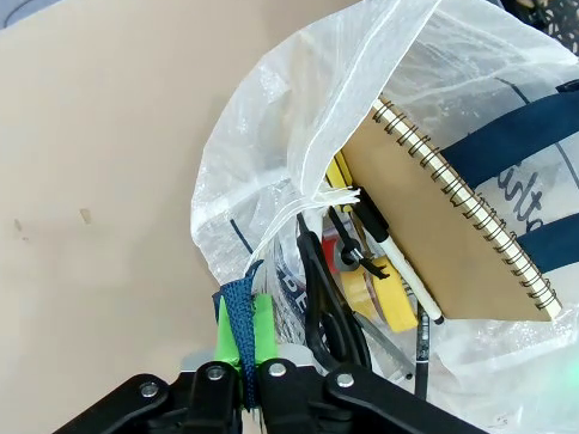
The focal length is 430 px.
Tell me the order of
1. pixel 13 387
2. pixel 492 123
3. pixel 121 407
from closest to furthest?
pixel 121 407 < pixel 492 123 < pixel 13 387

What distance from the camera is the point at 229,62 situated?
1.172 ft

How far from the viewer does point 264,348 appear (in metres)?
0.121

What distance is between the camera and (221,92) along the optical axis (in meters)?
0.354

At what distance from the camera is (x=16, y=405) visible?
11.38 inches

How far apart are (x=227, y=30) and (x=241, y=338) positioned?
31.3 centimetres

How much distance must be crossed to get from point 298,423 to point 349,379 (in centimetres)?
2.1

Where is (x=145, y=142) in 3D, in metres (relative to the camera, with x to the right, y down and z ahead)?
(-0.116, -0.060, 0.334)

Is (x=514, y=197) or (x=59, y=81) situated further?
(x=59, y=81)

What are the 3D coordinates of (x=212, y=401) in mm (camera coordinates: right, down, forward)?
(-17, 42, 92)

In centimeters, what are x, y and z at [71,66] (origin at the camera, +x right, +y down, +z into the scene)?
(-18.3, -12.7, 31.8)

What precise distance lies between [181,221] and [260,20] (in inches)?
7.65

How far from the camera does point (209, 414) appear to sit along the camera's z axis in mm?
87

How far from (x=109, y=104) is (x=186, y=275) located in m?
0.154

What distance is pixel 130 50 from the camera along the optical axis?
0.333 m

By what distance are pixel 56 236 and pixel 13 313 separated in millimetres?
76

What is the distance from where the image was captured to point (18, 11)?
1.062 metres

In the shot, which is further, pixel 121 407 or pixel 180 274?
pixel 180 274

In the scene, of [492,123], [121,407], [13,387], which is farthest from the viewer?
[13,387]

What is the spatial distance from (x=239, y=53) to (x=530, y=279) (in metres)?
0.295

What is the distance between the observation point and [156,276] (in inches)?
13.06

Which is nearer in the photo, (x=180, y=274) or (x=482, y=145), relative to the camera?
(x=482, y=145)

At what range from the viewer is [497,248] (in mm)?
179
